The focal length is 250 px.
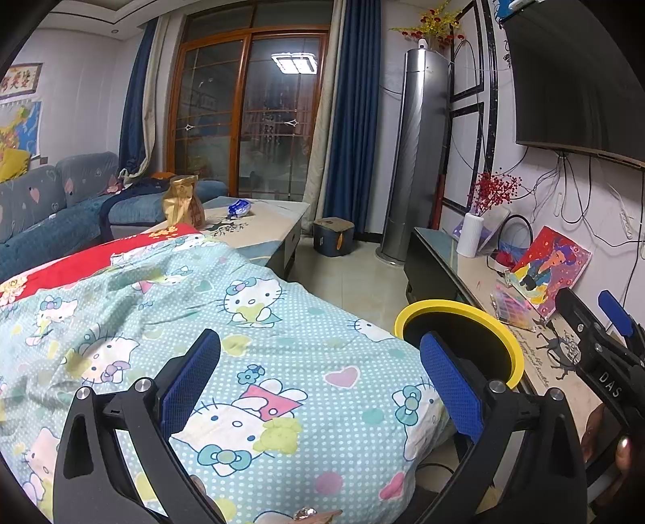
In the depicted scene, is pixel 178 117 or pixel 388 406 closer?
pixel 388 406

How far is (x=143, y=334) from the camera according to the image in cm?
24.2

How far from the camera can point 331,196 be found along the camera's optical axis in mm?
2059

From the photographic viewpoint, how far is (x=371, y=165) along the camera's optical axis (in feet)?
6.340

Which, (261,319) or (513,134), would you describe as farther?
(513,134)

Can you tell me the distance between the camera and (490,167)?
1.110m

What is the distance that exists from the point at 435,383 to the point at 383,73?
7.850 ft

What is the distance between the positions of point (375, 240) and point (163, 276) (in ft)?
6.837

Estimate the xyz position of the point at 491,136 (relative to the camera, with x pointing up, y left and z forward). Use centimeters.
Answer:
(75.8, -100.7, 105.0)

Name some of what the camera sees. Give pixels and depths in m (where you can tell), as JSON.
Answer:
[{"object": "gold snack bag", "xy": [182, 202], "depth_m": 0.913}, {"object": "blue-white wrapper", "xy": [239, 206], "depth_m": 1.256}, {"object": "Hello Kitty blanket", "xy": [250, 335], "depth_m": 0.270}, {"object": "sofa", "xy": [48, 214]}]

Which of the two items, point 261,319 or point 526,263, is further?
point 526,263

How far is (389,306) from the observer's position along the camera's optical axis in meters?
1.384

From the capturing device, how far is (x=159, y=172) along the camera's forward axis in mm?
2118

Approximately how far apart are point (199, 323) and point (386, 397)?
0.229m

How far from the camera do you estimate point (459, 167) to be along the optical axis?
1.504 m

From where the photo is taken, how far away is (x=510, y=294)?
63.2cm

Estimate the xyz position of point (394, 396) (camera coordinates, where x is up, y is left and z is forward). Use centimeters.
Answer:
(-12.9, -7.2, 21.1)

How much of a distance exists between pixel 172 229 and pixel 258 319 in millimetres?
453
